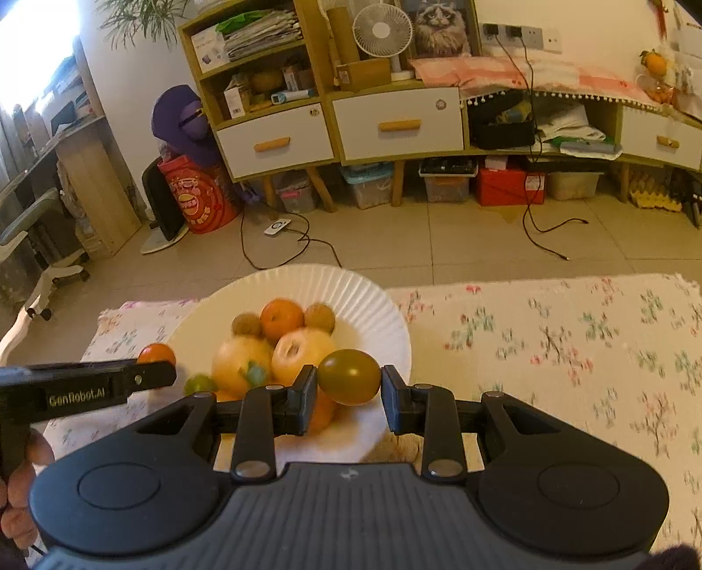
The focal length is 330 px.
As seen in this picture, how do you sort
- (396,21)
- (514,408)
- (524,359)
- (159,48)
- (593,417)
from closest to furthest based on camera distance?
(514,408) < (593,417) < (524,359) < (396,21) < (159,48)

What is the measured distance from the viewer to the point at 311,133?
883 millimetres

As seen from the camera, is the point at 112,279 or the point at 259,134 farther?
the point at 112,279

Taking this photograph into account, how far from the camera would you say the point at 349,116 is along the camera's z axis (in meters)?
0.83

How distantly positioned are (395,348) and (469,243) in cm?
72.4

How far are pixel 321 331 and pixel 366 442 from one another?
0.10m

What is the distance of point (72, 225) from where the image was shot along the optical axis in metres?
1.29

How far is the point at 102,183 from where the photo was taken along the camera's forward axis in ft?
4.15

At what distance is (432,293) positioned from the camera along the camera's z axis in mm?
292

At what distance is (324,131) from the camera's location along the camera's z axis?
2.873ft

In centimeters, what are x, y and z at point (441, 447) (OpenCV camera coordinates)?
(2.0, 3.3, 6.4)

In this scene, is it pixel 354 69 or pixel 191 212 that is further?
pixel 191 212

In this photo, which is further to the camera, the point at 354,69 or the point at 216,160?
the point at 216,160

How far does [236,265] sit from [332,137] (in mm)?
498

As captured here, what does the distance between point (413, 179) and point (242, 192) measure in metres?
0.63

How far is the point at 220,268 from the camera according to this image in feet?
3.33

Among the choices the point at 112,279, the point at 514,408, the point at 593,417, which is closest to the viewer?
the point at 514,408

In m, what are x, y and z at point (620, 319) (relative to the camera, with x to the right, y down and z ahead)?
(0.246, 0.019, 0.218)

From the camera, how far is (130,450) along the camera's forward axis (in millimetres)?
51

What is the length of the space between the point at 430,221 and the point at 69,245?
1962 mm

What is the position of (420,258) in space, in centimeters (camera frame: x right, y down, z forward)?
(18.9, -10.3, 84.3)

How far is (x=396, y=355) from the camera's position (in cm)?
21.4

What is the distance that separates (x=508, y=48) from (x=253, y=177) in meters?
0.98
